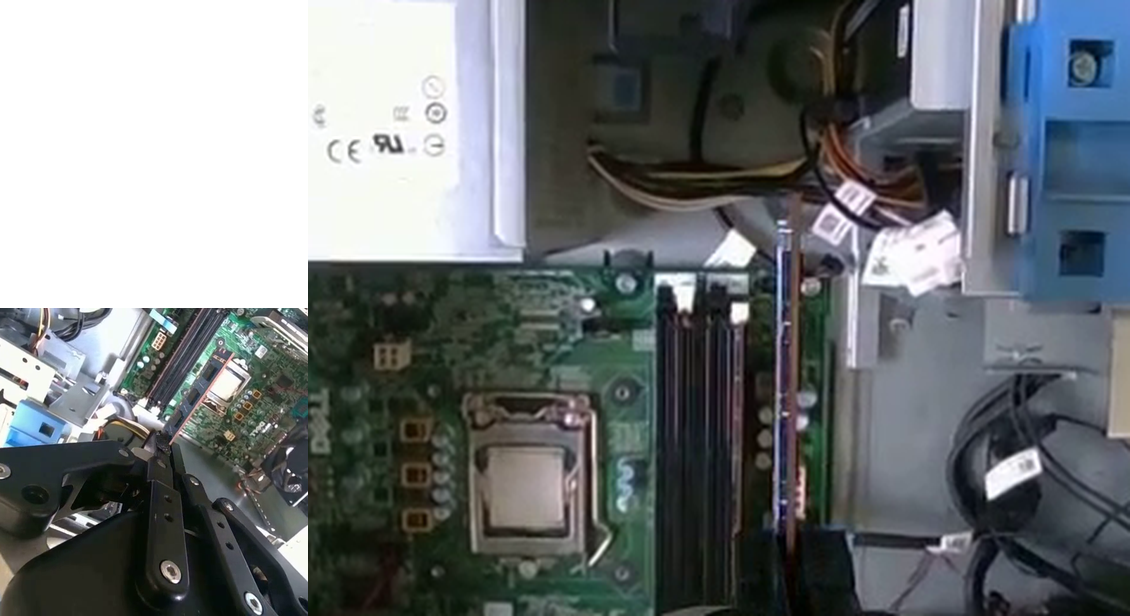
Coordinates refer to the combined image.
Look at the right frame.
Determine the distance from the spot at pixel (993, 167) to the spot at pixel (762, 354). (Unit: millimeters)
165 millimeters.

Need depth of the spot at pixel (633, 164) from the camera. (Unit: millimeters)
354 millimeters.

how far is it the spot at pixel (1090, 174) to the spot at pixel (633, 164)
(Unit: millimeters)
182 millimeters.

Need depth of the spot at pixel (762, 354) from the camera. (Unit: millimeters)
371 millimeters.

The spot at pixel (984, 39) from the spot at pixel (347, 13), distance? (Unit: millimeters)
149 millimeters.

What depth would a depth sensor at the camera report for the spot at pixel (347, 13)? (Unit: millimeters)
219 millimeters.

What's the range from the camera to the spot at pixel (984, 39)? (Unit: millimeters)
216 millimeters.

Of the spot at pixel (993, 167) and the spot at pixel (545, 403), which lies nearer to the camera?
The spot at pixel (993, 167).

